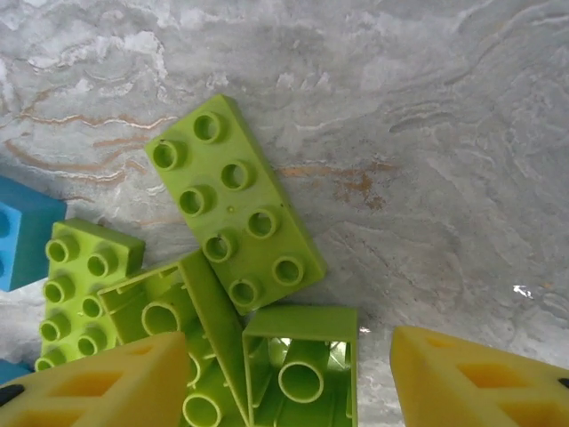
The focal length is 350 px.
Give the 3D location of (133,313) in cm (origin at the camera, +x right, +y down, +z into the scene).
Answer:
(-5.2, 3.4, 11.9)

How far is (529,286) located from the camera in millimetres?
102

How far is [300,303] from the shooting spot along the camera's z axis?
11.7cm

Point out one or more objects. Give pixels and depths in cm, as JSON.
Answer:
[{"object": "upside-down lime brick", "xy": [302, 369], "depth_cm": 10.2}, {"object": "studs-up lime brick", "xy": [233, 200], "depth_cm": 10.6}]

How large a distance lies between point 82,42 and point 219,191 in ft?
0.24

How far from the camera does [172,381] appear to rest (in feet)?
0.27

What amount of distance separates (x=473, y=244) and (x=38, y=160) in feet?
0.51

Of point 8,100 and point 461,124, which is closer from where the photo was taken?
point 461,124

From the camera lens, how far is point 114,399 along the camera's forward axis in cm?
5.9

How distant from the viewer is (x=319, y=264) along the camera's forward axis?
105 mm

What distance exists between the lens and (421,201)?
0.341 ft

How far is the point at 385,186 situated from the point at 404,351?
0.05 metres

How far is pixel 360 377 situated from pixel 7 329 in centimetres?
15.1

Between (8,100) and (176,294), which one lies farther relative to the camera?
(8,100)

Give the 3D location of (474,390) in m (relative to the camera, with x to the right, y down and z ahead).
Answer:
(0.033, 0.031, 0.059)

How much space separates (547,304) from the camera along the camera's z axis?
3.99 inches

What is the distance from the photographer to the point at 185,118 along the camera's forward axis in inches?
4.15
